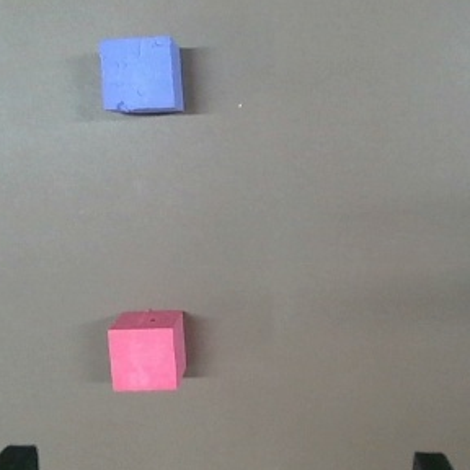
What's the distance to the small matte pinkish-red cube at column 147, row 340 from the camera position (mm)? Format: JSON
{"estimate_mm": 571}
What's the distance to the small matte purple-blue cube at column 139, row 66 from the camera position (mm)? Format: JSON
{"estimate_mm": 530}
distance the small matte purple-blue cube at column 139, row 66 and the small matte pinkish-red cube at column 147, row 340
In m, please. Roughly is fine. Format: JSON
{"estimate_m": 0.24}
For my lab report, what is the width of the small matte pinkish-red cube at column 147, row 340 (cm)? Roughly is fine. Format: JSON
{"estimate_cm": 7}
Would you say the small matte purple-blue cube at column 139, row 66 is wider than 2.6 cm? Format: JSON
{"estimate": true}
